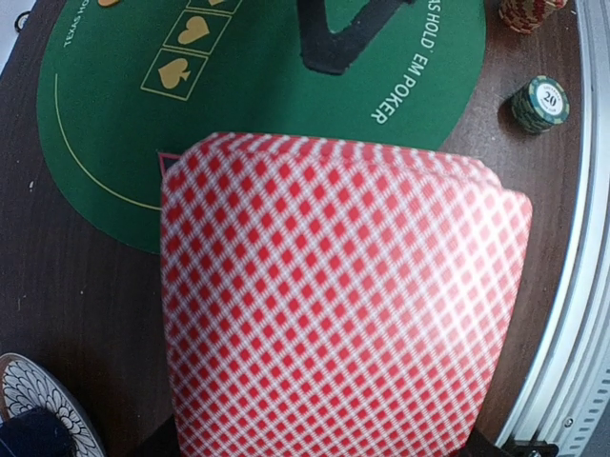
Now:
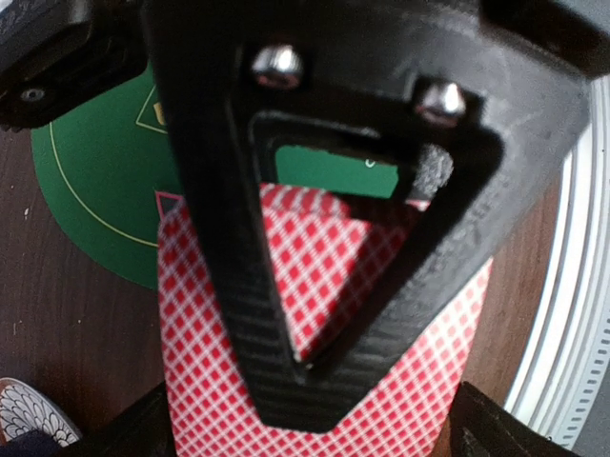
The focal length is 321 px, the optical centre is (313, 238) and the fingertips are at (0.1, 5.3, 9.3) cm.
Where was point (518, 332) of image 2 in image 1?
[540, 303]
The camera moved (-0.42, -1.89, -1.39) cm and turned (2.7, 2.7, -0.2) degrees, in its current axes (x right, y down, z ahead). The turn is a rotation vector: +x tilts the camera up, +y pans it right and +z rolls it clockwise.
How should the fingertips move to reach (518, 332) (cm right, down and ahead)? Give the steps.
In image 1: (540, 303)
Lens distortion: too large to triangulate
Estimated depth: about 23.4 cm
Right of the camera: about 18.1 cm
Down from the camera: about 8.3 cm
From the fingertips = (right, down, depth) - fingertips = (18.1, 8.3, 23.4) - (0.1, 5.3, 9.3) = (18.0, 3.0, 14.1) cm
Between the fingers? no
